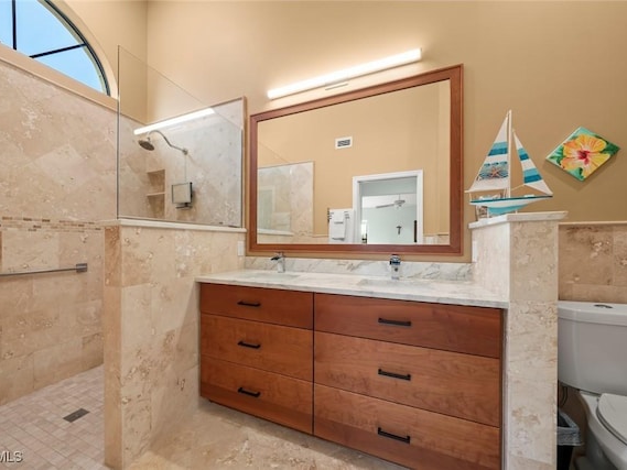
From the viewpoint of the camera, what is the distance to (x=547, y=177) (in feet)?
4.52

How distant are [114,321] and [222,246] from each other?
77 centimetres

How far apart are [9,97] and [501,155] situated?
2.93 m

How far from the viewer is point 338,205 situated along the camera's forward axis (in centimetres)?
176

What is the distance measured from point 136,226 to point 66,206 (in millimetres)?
1223

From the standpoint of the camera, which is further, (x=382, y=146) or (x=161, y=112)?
(x=161, y=112)

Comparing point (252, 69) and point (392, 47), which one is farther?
point (252, 69)

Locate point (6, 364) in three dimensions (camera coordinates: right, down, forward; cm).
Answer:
(-197, 83, 150)

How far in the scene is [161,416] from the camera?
1.30 m

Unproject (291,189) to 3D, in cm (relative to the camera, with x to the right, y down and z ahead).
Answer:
(-18, -34, 192)

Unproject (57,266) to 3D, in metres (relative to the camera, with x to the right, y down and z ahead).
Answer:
(-1.91, 0.24, 1.76)

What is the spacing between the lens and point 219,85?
7.01 ft

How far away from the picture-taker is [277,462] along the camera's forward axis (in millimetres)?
1175

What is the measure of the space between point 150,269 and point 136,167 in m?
1.02

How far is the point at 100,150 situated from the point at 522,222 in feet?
9.44

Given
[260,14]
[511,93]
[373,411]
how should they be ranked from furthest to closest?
[260,14]
[511,93]
[373,411]

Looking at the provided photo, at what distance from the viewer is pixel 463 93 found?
4.94 ft

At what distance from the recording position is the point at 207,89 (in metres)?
2.18

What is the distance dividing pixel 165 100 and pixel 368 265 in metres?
2.34

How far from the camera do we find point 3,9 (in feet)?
5.38

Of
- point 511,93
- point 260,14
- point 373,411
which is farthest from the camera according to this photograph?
point 260,14

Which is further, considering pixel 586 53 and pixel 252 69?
pixel 252 69

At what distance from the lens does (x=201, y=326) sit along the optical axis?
5.05ft
